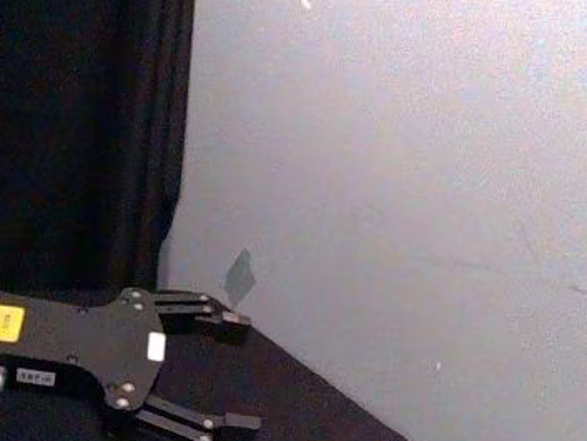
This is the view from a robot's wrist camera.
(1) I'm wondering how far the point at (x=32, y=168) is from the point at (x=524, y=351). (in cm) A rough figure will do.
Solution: 69
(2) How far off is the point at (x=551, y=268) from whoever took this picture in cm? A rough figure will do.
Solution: 47
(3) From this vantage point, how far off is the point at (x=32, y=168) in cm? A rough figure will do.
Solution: 90
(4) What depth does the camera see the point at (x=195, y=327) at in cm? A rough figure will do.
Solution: 37
